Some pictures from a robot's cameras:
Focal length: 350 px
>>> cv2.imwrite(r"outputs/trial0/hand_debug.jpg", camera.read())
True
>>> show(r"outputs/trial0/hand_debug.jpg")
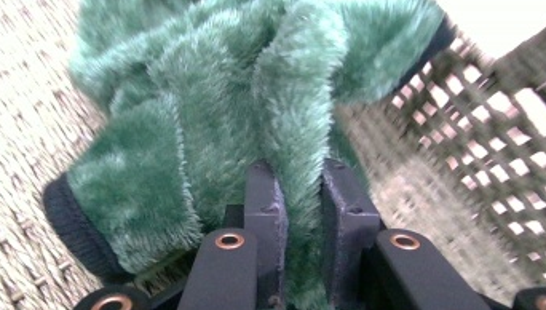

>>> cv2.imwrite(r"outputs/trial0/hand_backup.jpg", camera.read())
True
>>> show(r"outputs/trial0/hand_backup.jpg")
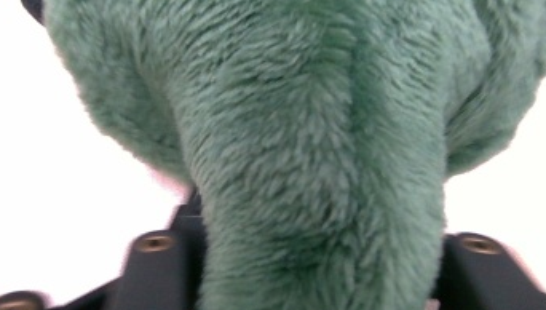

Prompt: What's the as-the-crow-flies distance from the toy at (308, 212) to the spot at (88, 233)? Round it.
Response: Just about 9 centimetres.

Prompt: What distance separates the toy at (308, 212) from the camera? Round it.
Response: The camera is 6 centimetres from the toy at (308, 212).

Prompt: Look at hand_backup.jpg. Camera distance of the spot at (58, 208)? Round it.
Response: 11 centimetres from the camera.

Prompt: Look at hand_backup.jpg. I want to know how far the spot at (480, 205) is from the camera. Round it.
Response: The camera is 11 centimetres from the spot at (480, 205).

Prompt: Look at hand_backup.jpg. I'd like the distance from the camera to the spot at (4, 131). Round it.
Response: 12 centimetres from the camera.

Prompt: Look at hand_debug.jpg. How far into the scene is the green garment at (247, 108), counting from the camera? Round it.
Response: Looks like 10 centimetres.

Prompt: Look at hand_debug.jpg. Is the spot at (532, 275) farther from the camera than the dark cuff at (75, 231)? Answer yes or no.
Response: yes

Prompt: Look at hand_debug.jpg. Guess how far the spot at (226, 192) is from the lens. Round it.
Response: Maybe 10 centimetres.

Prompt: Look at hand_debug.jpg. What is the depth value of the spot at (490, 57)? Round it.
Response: The depth is 12 centimetres.

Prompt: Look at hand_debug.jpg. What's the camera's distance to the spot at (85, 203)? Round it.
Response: About 9 centimetres from the camera.

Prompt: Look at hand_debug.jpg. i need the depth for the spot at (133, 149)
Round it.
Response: Its depth is about 10 centimetres.

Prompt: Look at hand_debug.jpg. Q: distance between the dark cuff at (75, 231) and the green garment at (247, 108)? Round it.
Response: Straight line: 6 centimetres.

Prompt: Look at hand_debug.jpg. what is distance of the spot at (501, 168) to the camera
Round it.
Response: 15 centimetres.

